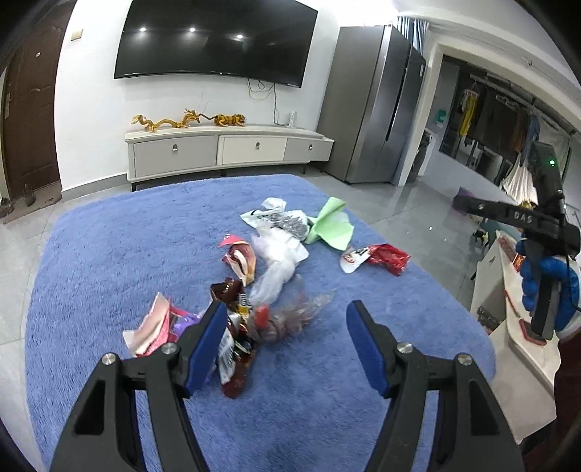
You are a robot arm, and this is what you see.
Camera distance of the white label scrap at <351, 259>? roughly 31.4 centimetres
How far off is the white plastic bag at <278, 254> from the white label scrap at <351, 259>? roughly 11.7 centimetres
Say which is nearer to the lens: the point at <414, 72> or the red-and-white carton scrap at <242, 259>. the red-and-white carton scrap at <242, 259>
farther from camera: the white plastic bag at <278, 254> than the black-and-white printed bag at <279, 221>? nope
